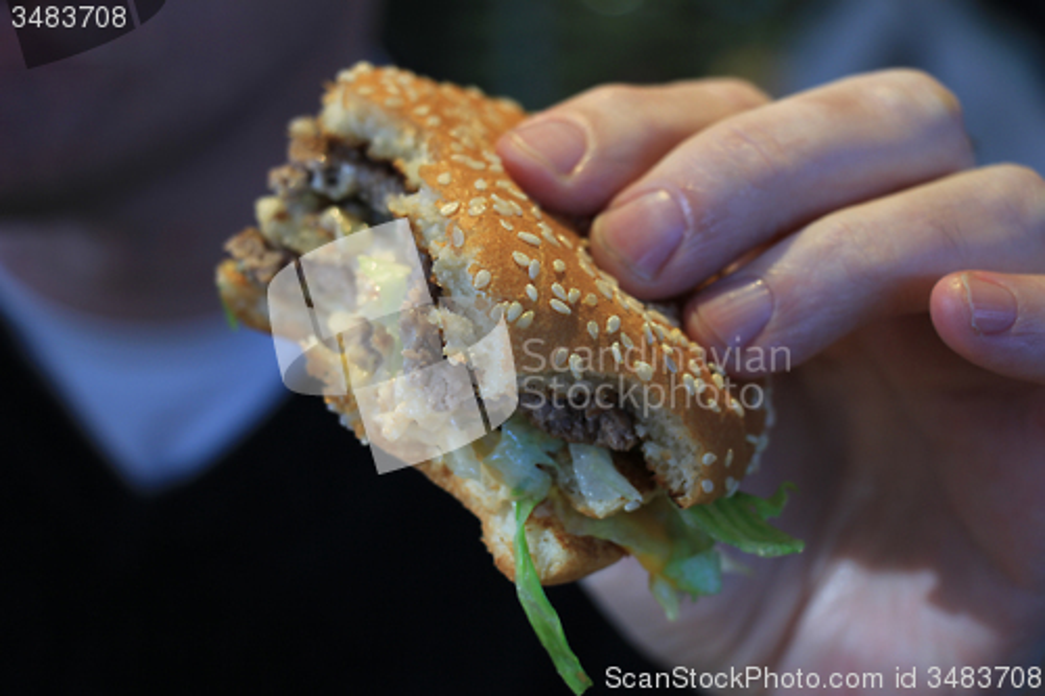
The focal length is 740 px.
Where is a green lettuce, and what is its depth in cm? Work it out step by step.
Position in the image: (544, 607)
Edges: (513, 504), (575, 692)
Apparent size = √((575 − 513)² + (692 − 504)²) = 198 px
Real size ≈ 3.3 cm
Depth = focal length × real size ÷ apparent size = 740 × 3.3 ÷ 198 = 12.3 cm
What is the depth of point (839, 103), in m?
0.140
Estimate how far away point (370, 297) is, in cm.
12.9
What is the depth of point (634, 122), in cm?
14.3
